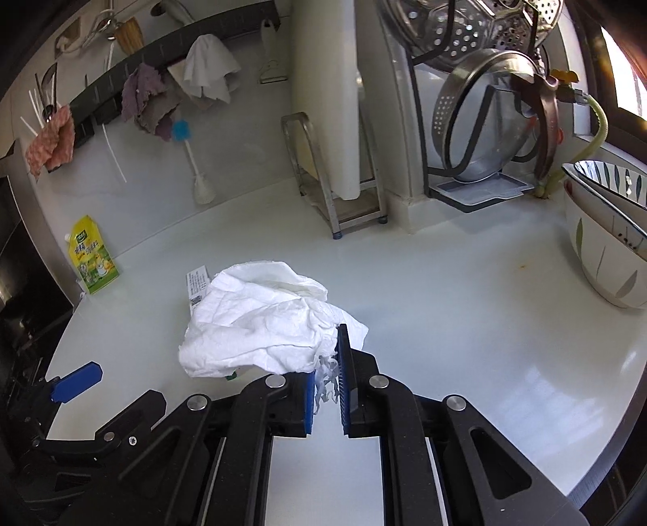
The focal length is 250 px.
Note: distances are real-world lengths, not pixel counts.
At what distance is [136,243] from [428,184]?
1.931 ft

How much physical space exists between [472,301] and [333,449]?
0.170 metres

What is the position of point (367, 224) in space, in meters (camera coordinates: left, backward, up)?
(-0.060, -0.340, 0.072)

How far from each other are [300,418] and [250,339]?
0.174 feet

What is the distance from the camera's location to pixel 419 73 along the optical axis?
0.187 m

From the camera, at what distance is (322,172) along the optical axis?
26.8cm

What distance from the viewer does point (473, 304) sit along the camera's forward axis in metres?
0.196

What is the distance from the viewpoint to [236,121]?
1.249 feet

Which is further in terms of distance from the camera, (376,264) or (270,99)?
(270,99)

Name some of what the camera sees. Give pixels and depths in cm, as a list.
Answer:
- tissue (263,320): 11.2 cm
- carton (198,283): 22.9 cm

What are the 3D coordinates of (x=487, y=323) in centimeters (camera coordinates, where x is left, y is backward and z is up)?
(-13.9, -17.7, -4.0)

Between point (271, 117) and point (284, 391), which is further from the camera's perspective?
point (271, 117)

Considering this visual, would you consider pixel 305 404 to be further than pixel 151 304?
No

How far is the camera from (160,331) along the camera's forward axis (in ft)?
0.862

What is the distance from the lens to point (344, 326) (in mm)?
114

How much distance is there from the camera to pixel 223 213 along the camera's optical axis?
1.562 feet

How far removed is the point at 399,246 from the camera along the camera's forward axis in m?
0.287

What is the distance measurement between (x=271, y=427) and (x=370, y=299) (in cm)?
18.2
